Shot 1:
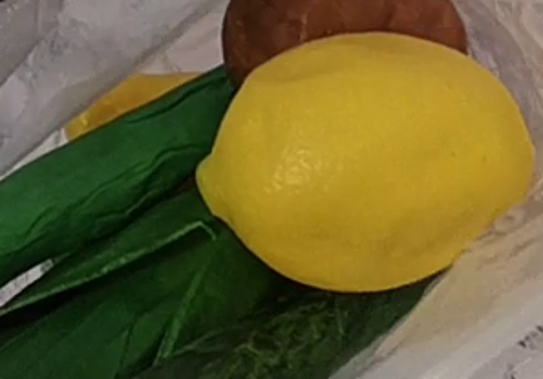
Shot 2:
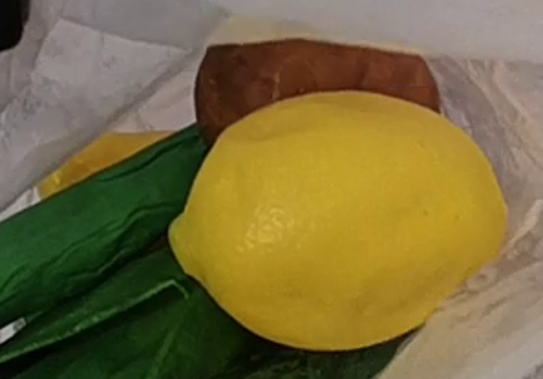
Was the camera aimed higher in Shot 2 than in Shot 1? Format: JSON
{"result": "yes"}
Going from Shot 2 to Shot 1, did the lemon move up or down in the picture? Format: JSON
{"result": "up"}
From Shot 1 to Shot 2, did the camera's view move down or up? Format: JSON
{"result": "up"}
